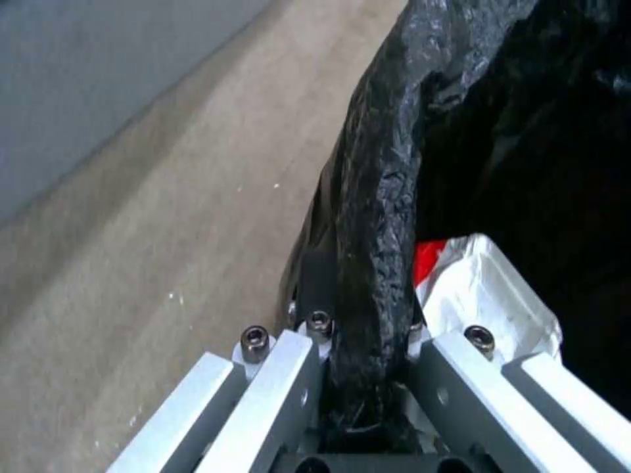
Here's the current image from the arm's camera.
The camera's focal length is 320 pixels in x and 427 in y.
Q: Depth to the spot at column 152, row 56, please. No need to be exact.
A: I'd say 16 inches.
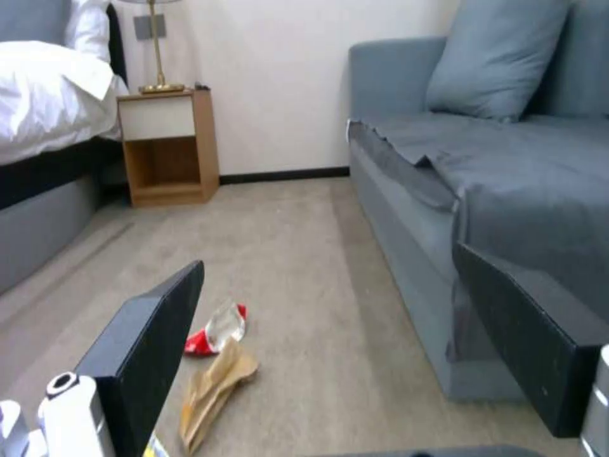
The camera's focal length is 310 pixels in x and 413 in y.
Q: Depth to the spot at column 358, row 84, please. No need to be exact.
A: I'd say 68 inches.
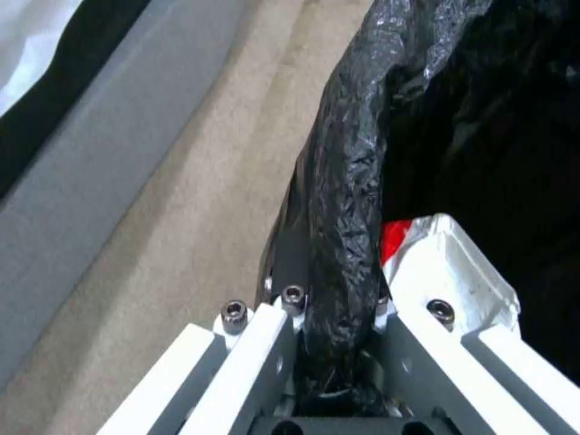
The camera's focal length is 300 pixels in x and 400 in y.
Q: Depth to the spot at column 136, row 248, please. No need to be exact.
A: I'd say 20 inches.
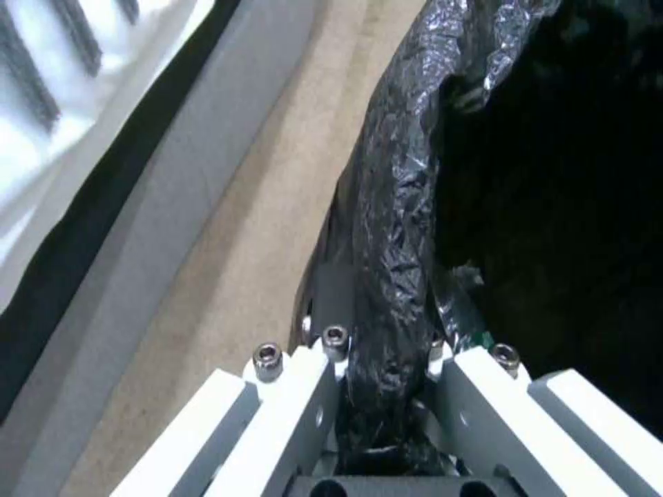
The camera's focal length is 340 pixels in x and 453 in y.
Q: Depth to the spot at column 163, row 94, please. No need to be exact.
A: I'd say 17 inches.
